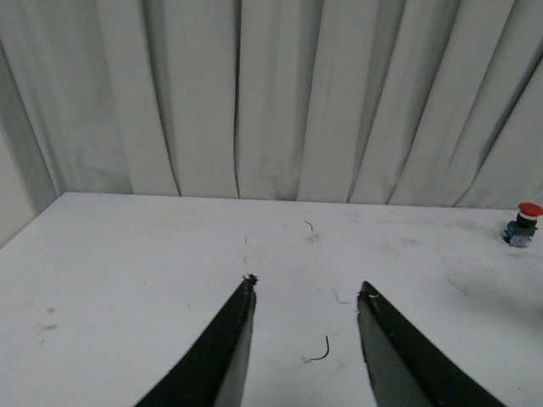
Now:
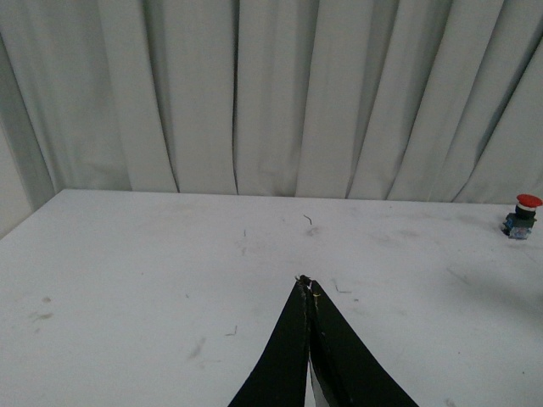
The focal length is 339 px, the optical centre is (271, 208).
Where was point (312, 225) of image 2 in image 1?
[313, 232]
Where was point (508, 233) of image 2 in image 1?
[509, 241]
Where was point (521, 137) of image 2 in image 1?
[525, 145]
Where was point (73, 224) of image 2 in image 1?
[75, 229]
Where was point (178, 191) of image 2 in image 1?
[180, 194]
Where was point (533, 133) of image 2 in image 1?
[537, 141]
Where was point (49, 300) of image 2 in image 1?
[53, 311]
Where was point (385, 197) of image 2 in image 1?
[387, 202]
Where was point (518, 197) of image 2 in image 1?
[520, 205]
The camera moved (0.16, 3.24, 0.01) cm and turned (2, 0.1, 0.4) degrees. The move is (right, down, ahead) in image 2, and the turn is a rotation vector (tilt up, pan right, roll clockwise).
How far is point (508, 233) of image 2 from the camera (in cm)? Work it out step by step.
Same point in image 1: (509, 241)
Lens distortion: small
With the camera's turn undone = (509, 241) rotated by (-2, -0.1, -0.4) degrees = (509, 251)
Disparity in y = 251 - 233 = 18 px
Pixels from centre = 251 - 208 = 43 px
Depth = (focal length · move down - pixels from centre · move ahead) / disparity = (339 · 3.24 - 43 · 0.01) / 18 = (1098.36 - 0.43) / 18 = 1097.93 / 18 = 61.0 cm
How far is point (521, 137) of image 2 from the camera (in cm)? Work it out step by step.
Same point in image 1: (525, 145)
Lens distortion: small
With the camera's turn undone = (525, 145) rotated by (-2, -0.1, -0.4) degrees = (522, 155)
Disparity in y = 155 - 137 = 18 px
Pixels from centre = 155 - 208 = -53 px
Depth = (focal length · move down - pixels from centre · move ahead) / disparity = (339 · 3.24 - (-53) · 0.01) / 18 = (1098.36 - (-0.53)) / 18 = 1098.89 / 18 = 61.0 cm
